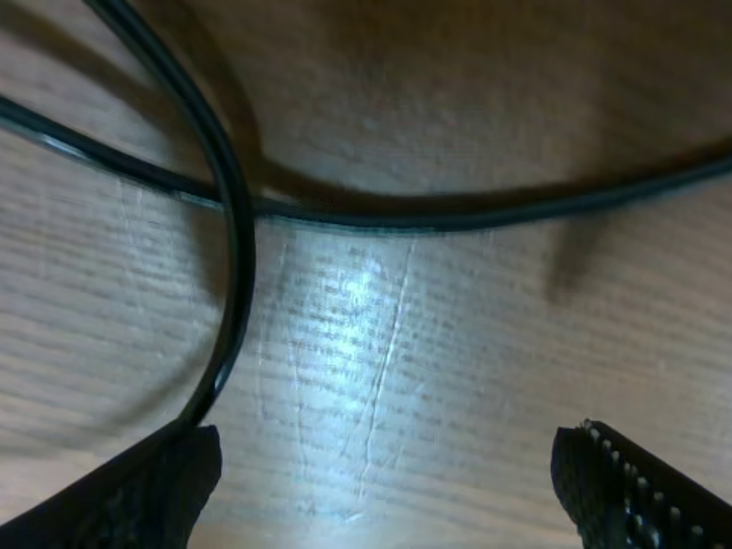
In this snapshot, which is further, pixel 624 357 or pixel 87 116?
pixel 624 357

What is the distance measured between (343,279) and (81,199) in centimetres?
5.2

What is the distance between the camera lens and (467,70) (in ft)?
0.271

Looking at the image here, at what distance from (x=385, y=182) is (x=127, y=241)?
5.2 cm

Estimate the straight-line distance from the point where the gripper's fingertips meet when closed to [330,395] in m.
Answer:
0.032

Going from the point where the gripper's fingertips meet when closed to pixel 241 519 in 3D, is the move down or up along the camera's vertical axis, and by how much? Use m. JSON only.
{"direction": "down", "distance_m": 0.041}

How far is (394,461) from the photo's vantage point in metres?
0.138

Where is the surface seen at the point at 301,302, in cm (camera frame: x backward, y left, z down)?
(-10.9, 1.4, 0.6)

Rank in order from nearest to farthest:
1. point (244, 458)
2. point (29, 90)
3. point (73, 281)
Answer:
point (29, 90) → point (73, 281) → point (244, 458)

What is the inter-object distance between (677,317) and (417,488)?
0.280ft

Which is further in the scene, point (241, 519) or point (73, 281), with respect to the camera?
point (241, 519)

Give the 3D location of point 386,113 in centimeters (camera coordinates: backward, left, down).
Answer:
(-8.7, -0.4, -2.8)

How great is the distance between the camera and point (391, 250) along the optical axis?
0.102 meters

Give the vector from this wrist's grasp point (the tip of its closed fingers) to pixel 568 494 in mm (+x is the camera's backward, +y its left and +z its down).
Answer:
(-3, -38, 11)

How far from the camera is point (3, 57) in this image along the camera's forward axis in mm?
82

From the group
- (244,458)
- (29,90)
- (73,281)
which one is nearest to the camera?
(29,90)

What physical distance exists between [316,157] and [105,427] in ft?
0.302

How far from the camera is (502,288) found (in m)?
0.107

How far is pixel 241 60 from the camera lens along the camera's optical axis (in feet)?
0.269

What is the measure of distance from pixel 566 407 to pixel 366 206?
0.078 m

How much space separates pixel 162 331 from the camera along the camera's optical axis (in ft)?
0.368

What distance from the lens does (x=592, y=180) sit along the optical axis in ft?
0.306

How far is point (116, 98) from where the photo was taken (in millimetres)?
85

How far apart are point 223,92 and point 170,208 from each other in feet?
0.082

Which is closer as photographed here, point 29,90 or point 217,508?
point 29,90

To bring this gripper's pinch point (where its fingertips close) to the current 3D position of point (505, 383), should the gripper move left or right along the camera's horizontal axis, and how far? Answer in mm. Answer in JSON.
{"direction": "right", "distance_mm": 31}

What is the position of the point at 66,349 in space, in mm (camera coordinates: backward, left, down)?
(-115, 68, 17)
